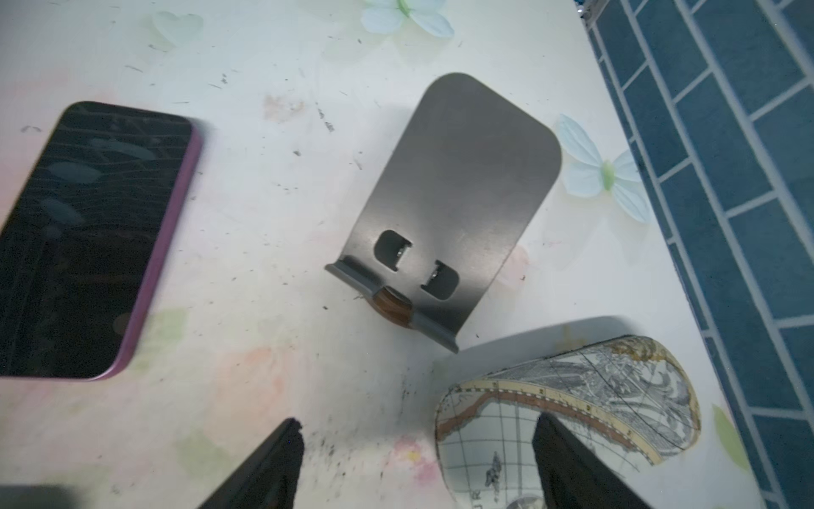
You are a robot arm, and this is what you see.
Is the grey metal phone stand more than 4 centimetres in width? (Y/N) Y
How long is the grey metal phone stand at its longest point? Report lengths in centimeters. Round it. Spell it out. Twelve centimetres
how far is the map-patterned case located at [572, 397] from the purple-edged phone located at [88, 238] in real life
Report lengths in centimeters. Round it. Spell it out. Twenty-seven centimetres
Farther one, the purple-edged phone or the grey metal phone stand? The purple-edged phone
Estimate depth: the map-patterned case. Report lengths in centimeters. Round it. Spell it out. Fifteen centimetres
